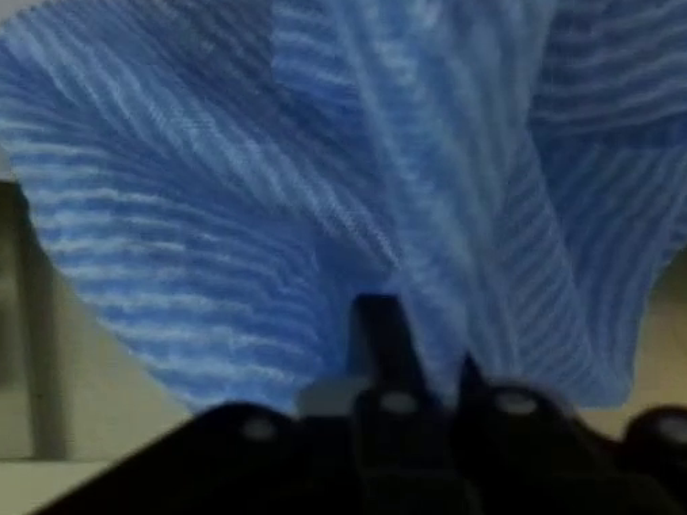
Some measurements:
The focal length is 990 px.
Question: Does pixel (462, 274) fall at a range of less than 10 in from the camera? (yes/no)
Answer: Yes

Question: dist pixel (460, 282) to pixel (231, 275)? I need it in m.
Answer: Estimated: 0.040 m.

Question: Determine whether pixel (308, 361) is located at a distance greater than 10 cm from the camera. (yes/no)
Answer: Yes

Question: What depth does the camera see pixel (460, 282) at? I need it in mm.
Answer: The depth is 159 mm.

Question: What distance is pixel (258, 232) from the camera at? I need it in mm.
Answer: Close to 177 mm.

